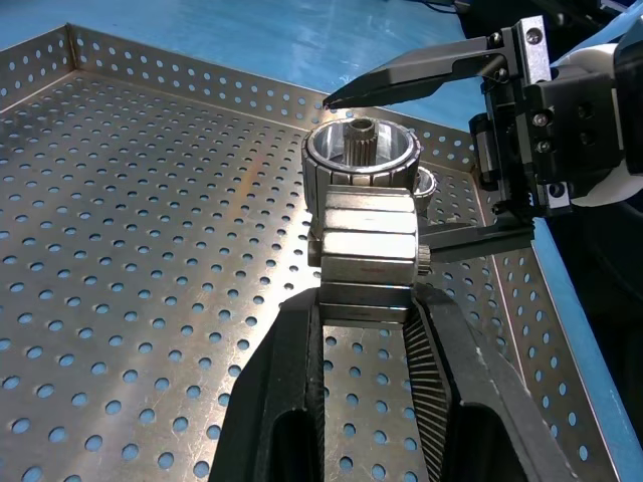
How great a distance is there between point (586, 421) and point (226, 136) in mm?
302

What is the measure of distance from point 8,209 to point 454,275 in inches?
11.03

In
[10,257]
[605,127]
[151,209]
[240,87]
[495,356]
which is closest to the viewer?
[495,356]

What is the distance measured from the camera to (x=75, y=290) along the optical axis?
7.96 inches

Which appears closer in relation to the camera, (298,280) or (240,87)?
(298,280)

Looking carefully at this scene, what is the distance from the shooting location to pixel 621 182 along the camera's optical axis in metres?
0.139

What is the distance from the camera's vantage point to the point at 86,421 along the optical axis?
16.2cm

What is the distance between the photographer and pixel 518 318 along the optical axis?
0.241 m

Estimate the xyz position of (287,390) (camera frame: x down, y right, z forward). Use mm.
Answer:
(24, -5, 65)

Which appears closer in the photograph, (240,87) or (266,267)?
(266,267)

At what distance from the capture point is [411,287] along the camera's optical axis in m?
0.090

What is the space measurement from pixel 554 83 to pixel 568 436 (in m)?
0.164

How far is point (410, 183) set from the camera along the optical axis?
116 millimetres

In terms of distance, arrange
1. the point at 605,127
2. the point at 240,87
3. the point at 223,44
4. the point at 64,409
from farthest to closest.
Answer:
1. the point at 223,44
2. the point at 240,87
3. the point at 64,409
4. the point at 605,127

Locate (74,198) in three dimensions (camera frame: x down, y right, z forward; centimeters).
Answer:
(-2.9, -15.5, 24.7)

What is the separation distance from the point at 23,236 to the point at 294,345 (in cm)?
21.9

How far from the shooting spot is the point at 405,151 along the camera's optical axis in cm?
11.7

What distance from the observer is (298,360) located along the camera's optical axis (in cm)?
7.1

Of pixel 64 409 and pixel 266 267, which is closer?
pixel 64 409

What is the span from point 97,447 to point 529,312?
0.768ft

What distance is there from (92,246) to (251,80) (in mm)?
197

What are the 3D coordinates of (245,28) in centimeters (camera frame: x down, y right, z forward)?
(-25.9, -9.0, 46.8)

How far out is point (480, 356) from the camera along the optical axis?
0.226ft
